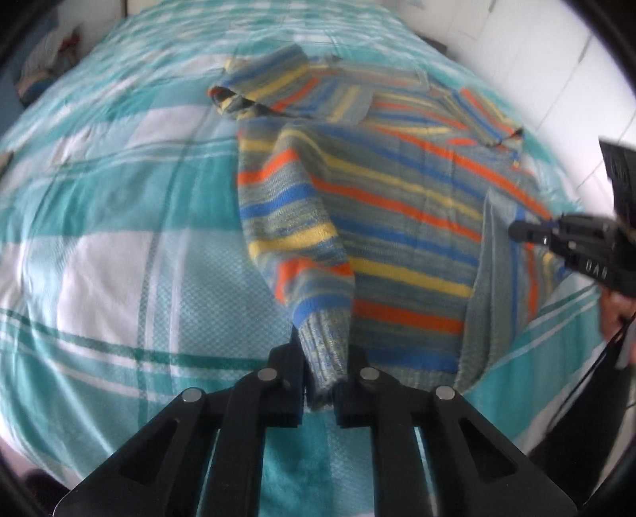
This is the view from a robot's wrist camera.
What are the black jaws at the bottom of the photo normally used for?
Gripping and holding things
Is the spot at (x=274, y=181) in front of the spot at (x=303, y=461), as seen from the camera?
no
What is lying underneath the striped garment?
A teal and white checked sheet
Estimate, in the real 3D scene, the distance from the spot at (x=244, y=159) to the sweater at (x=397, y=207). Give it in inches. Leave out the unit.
4.4
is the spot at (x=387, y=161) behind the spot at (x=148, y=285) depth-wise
yes
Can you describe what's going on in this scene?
A striped knitted sweater is spread out on a bed covered with a teal and white checked sheet. A black gripper in the foreground is at the end of one sleeve, while another black gripper reaches in from the right. White panelled surfaces are visible in the upper right background.
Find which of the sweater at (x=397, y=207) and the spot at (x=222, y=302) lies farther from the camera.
sweater at (x=397, y=207)
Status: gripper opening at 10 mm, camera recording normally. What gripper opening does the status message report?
The status message reports a gripper opening of 10 mm.
